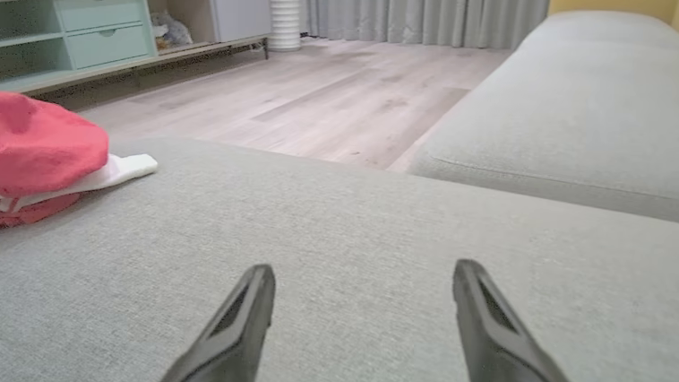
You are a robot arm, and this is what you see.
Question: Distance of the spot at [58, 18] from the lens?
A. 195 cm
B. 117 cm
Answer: A

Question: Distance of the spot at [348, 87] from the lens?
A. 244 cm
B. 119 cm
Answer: A

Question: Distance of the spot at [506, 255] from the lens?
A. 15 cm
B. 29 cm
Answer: B

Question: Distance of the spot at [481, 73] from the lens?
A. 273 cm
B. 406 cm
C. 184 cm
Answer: A

